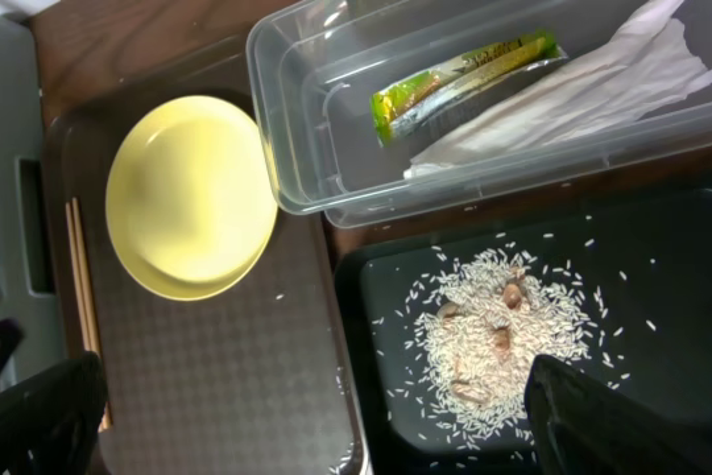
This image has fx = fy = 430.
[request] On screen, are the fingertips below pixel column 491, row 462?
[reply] no
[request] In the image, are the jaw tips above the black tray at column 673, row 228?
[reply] no
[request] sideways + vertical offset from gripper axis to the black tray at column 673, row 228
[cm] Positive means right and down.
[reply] (23.6, 4.0)
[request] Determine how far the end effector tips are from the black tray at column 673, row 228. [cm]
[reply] 30.2
